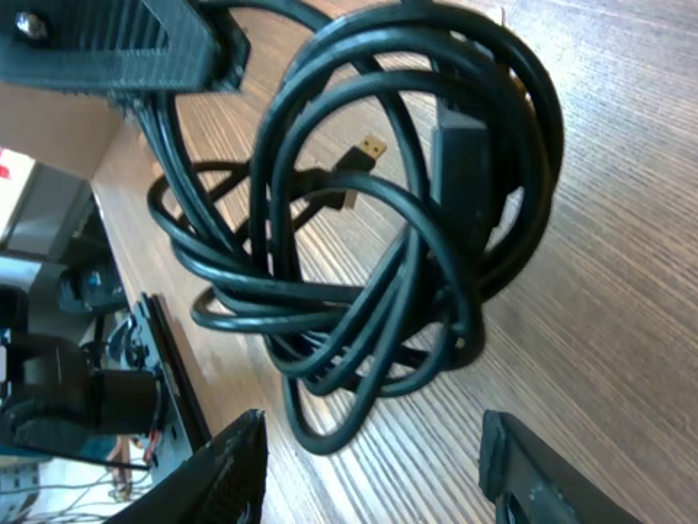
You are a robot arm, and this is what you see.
Input: Which is closer: the spot at pixel [666, 79], the spot at pixel [342, 259]?
Output: The spot at pixel [666, 79].
Input: Quick one: the spot at pixel [231, 479] or the spot at pixel [669, 287], which is farther out from the camera?
Output: The spot at pixel [669, 287].
Input: If I'm looking through this camera, how far away is the spot at pixel [607, 61]? Report lengths in inches.
Output: 10.5 inches.
